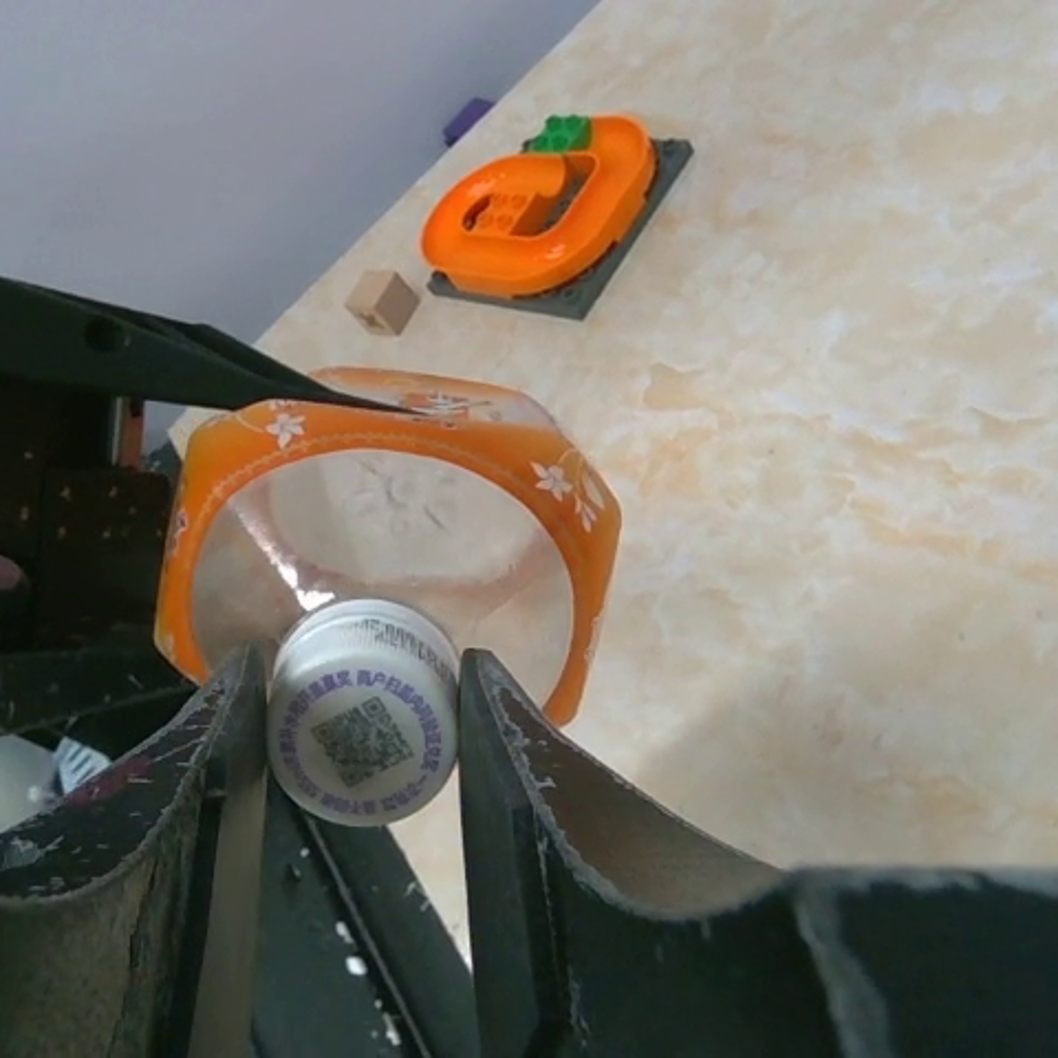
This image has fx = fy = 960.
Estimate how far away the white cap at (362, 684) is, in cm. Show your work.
Physical size ~ 3.4 cm
Opposite edges: (362, 600), (362, 827)
Size in pixels = 827 - 600 = 227 px
Distance = focal length * physical size / size in pixels = 960 * 3.4 / 227 = 14.4 cm
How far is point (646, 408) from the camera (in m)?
0.479
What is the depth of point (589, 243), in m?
0.528
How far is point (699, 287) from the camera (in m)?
0.500
